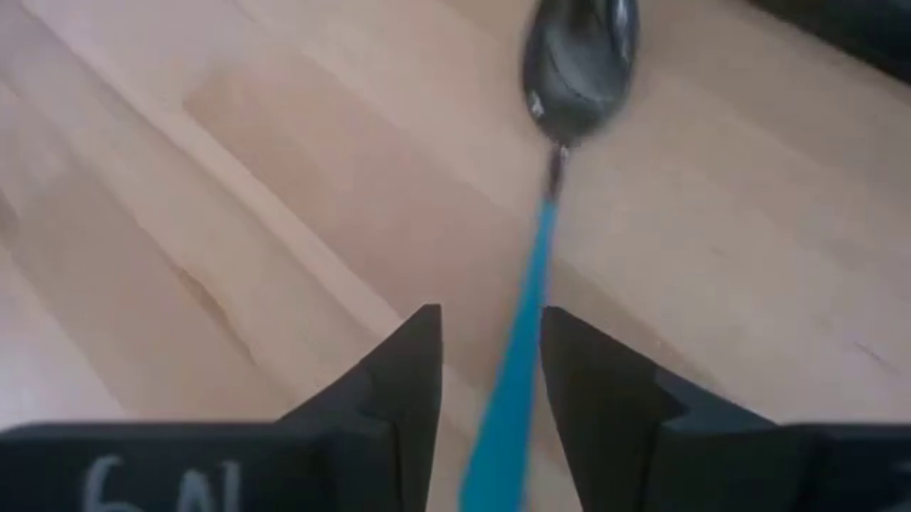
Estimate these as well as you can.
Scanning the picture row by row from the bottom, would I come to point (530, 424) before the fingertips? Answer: yes
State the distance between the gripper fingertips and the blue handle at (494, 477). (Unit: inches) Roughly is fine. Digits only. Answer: 2
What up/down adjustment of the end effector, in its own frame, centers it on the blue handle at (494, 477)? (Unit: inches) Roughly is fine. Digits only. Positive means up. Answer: -2
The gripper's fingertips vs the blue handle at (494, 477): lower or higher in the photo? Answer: higher
